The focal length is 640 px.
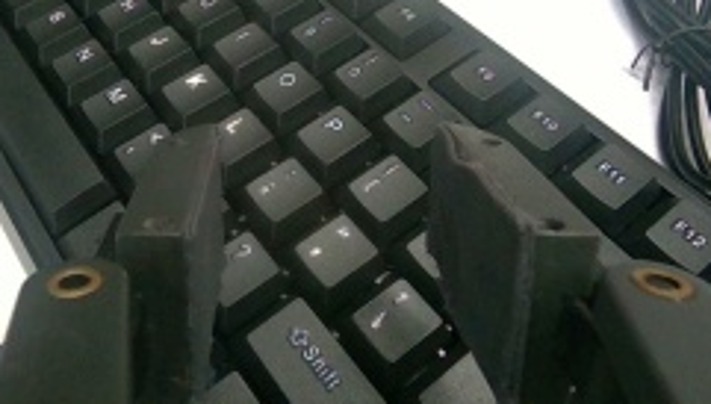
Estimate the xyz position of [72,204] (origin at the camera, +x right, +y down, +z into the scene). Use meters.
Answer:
(-0.066, 0.001, 0.142)

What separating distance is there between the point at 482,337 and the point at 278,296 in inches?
2.39

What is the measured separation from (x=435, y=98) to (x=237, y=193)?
0.054m

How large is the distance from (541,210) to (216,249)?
43 mm

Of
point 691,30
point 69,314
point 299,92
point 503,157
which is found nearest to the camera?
point 69,314

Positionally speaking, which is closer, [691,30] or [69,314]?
[69,314]

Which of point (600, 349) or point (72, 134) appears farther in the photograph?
point (72, 134)

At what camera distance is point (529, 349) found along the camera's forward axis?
76mm

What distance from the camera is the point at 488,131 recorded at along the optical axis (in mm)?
160

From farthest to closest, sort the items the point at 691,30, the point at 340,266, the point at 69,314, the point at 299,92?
the point at 691,30 > the point at 299,92 > the point at 340,266 > the point at 69,314

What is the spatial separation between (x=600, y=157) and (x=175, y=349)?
11.2 centimetres

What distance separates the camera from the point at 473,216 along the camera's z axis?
84 millimetres

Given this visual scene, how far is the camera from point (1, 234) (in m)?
0.157

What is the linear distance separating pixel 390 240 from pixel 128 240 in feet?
0.258

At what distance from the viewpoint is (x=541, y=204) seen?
0.077m

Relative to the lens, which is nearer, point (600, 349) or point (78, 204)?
point (600, 349)

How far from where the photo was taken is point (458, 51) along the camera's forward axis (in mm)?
172

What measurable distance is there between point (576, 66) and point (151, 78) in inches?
4.93

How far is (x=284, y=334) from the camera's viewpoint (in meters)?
0.129

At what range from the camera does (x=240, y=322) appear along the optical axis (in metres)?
0.132

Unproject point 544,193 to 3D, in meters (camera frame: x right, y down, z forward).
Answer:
(0.022, -0.001, 0.079)

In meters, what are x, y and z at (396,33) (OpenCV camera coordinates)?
(0.011, -0.045, 0.170)

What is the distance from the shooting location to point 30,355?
5.9 centimetres
